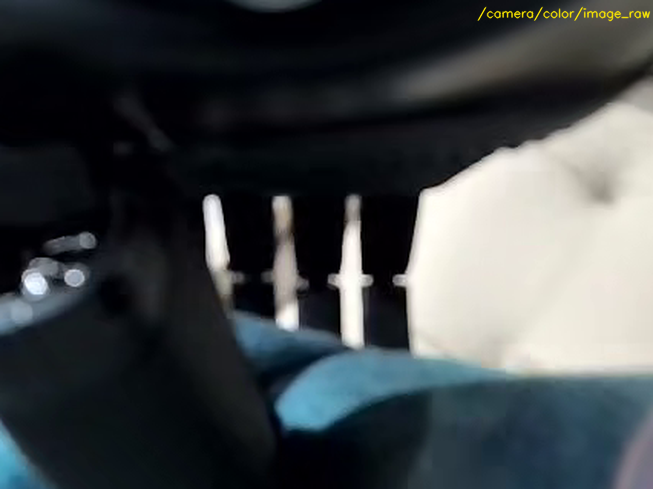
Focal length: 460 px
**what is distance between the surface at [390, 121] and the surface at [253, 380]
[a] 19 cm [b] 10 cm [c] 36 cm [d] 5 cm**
d

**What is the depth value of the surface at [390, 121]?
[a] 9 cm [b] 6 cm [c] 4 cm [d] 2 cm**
b

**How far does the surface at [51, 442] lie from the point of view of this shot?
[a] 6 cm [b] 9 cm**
a

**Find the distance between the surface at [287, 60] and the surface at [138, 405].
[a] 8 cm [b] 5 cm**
b

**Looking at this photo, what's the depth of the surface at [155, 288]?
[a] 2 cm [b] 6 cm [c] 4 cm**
b

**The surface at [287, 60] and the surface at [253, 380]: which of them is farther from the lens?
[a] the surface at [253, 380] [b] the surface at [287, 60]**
a

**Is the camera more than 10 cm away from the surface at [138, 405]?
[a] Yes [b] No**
b

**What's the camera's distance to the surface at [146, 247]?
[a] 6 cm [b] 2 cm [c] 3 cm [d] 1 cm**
a

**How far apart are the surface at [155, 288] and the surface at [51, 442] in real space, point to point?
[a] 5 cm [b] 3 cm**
b

